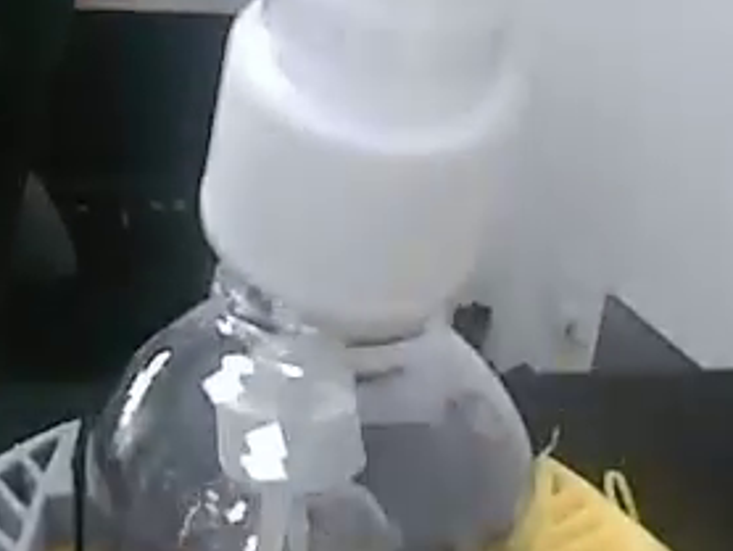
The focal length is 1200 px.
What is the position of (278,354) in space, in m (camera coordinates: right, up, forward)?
(-0.008, -0.007, 0.104)

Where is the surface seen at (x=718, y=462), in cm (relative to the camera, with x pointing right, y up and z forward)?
(12.3, -6.6, 44.5)

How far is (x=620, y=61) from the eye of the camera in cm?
140.2

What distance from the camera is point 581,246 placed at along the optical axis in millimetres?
1503

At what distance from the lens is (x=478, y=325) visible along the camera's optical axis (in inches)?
70.36

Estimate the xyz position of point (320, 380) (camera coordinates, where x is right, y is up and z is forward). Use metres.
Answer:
(-0.004, -0.009, 0.103)

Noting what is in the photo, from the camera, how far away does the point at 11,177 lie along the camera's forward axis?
2.171 feet

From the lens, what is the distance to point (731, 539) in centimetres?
39.8

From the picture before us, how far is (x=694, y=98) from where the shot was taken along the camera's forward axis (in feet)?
4.181

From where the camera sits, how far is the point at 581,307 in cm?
151.2

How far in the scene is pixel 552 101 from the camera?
1544mm

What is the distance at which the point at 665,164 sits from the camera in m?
1.328
